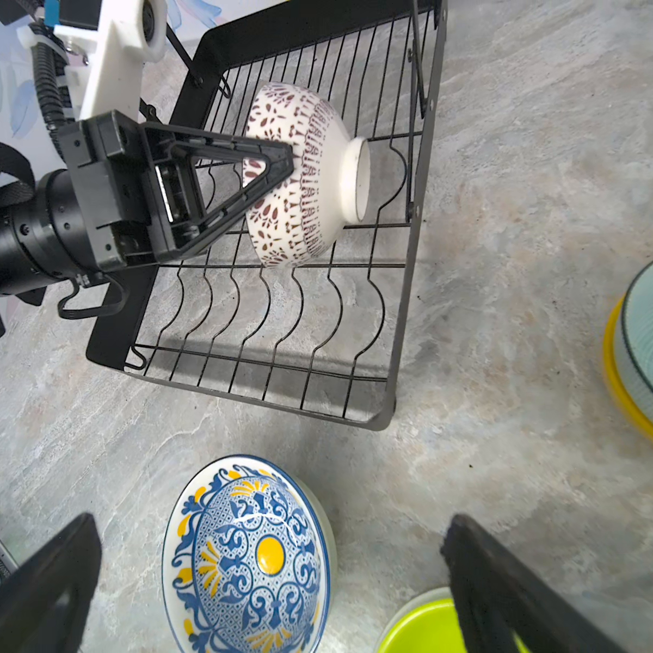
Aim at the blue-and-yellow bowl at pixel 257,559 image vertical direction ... down
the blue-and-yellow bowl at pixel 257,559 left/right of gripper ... left
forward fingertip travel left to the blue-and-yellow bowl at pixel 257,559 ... 11 centimetres
